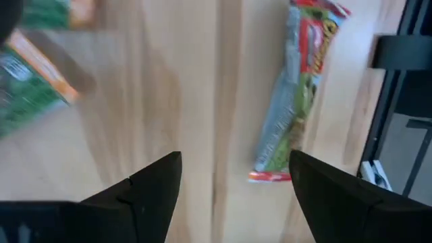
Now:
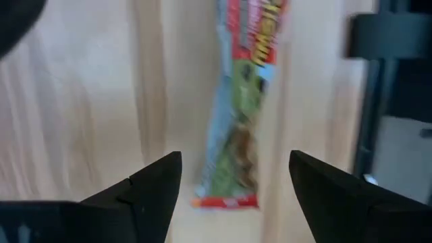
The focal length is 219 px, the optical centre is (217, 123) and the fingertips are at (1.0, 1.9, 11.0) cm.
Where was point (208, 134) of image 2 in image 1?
[265, 122]
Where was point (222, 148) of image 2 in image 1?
[281, 135]
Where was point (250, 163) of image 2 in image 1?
[299, 147]
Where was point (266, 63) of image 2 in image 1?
[318, 73]
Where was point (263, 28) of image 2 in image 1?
[321, 48]
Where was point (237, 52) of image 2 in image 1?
[304, 68]
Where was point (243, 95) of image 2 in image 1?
[304, 98]
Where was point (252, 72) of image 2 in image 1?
[310, 81]
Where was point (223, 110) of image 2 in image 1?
[279, 105]
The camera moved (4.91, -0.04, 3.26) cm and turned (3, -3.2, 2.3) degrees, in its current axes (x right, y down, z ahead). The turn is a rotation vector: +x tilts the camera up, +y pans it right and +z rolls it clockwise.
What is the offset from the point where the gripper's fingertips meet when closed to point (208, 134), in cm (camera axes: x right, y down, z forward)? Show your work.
Match in image 1: (265, 122)
Lens distortion: small
With the camera's turn undone = (265, 122) rotated by (-3, 3.2, -2.3) degrees = (278, 131)
Disparity in x = 278 - 208 = 70 px
Pixels from centre = 278 - 217 = 61 px
Depth = (focal length × move right - pixels from centre × move ahead) / disparity = (219 × 4.91 - 61 × 3.26) / 70 = (1075.29 - 198.86) / 70 = 876.43 / 70 = 12.5 cm
Right of the camera = (x - centre x) × depth / focal length = (208 - 217) × 12.5 / 219 = -0.5 cm
Down from the camera = (y - centre y) × depth / focal length = (134 - 123) × 12.5 / 219 = 0.6 cm
Offset = (right, down, depth) - fingertips = (-0.5, 0.6, 12.5) - (1.0, 1.9, 11.0) = (-1.5, -1.3, 1.5) cm
Would closing now pinch that exact spot? no
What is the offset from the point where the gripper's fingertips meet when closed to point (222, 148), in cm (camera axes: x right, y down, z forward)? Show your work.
Match in image 1: (281, 135)
Lens distortion: small
With the camera's turn undone = (281, 135) rotated by (-3, 3.2, -2.3) degrees = (295, 144)
Disparity in x = 295 - 222 = 73 px
Pixels from centre = 295 - 217 = 78 px
Depth = (focal length × move right - pixels from centre × move ahead) / disparity = (219 × 4.91 - 78 × 3.26) / 73 = (1075.29 - 254.28) / 73 = 821.01 / 73 = 11.2 cm
Right of the camera = (x - centre x) × depth / focal length = (222 - 217) × 11.2 / 219 = 0.3 cm
Down from the camera = (y - centre y) × depth / focal length = (148 - 123) × 11.2 / 219 = 1.3 cm
Offset = (right, down, depth) - fingertips = (0.3, 1.3, 11.2) - (1.0, 1.9, 11.0) = (-0.7, -0.6, 0.2) cm
Would closing now pinch that exact spot? maybe
